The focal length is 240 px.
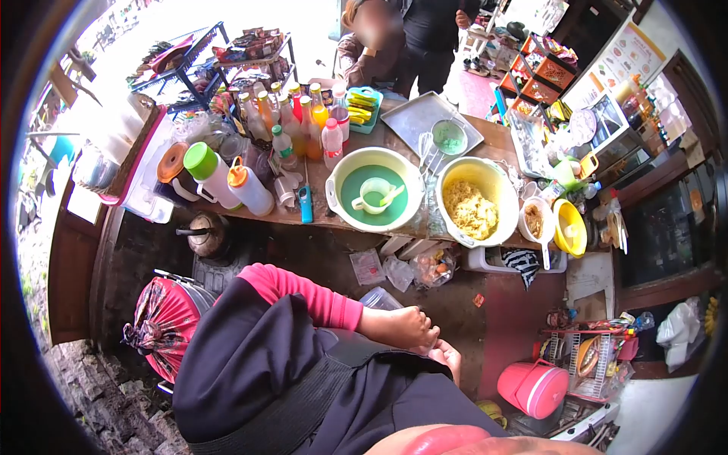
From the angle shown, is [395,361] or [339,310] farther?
[339,310]

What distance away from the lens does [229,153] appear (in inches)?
25.10

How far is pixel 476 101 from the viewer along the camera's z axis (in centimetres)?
186.3

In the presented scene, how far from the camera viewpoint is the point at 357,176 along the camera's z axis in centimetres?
74.9

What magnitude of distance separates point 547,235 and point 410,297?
2.955 feet

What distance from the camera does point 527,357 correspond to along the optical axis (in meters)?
1.231

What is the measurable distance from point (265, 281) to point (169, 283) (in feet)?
1.870

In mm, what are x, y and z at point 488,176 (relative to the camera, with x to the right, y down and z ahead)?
(416, -158, 767)

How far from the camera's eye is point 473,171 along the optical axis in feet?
2.630

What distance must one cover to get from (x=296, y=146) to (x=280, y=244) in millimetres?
726

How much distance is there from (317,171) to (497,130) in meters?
0.812

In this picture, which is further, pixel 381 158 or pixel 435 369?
pixel 381 158

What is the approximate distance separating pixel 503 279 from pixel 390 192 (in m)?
1.243

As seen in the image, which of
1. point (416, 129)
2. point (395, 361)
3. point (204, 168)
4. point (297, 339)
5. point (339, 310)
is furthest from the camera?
point (416, 129)

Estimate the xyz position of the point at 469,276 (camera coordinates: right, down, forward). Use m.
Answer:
(0.620, 0.367, 1.407)

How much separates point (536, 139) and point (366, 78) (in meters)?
0.825

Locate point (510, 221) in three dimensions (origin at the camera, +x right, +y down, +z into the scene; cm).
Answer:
(45.1, 0.5, 67.8)

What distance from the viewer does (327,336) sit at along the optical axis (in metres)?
0.246

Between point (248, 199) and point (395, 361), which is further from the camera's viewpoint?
point (248, 199)

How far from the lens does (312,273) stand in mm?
1354

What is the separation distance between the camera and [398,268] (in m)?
1.376

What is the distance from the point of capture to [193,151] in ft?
1.497

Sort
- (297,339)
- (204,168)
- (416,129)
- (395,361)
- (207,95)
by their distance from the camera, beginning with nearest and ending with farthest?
(297,339)
(395,361)
(204,168)
(207,95)
(416,129)
